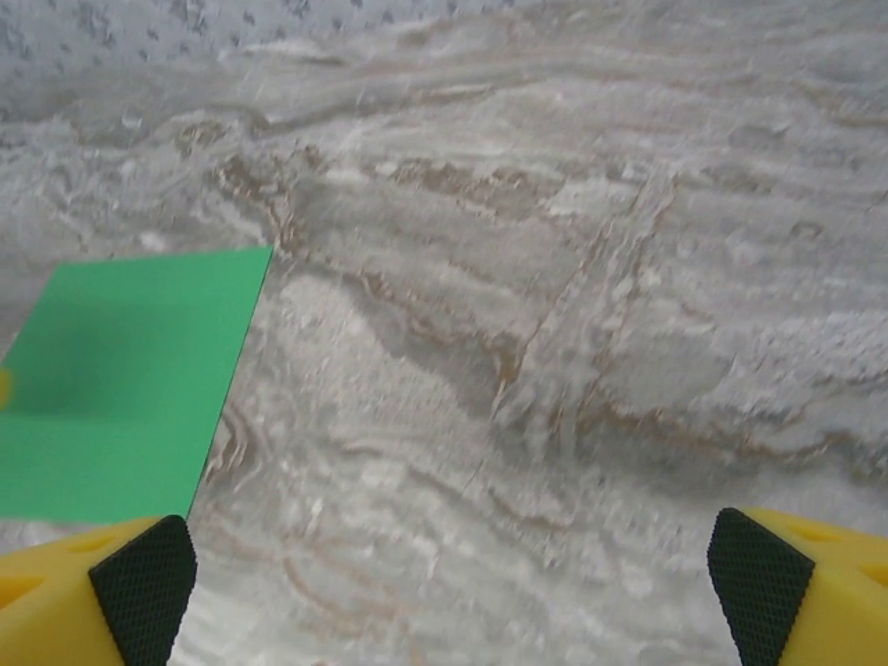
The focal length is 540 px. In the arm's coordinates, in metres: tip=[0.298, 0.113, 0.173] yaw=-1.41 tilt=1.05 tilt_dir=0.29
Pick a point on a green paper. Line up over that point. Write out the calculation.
Green paper: pixel (121, 360)
Spot straight below the gripper: (539, 627)
Error right in the image ≈ -0.255 m
Error up in the image ≈ 0.162 m
Image right, in the arm's axes = (cos(yaw), sin(yaw)) = (cos(-1.41), sin(-1.41)) = (0.160, -0.987)
Image up, in the arm's axes = (-sin(yaw), cos(yaw)) = (0.987, 0.160)
Move = error right * image right + error up * image up = -0.255 * (0.160, -0.987) + 0.162 * (0.987, 0.160) = (0.119, 0.278) m
Target = tip + move = (0.298, 0.113) + (0.119, 0.278) = (0.417, 0.391) m
Length of the move = sqrt(0.119^2 + 0.278^2) = 0.302 m
Lined up to begin with (within 0.02 m)? 0.302 >= 0.02, so no
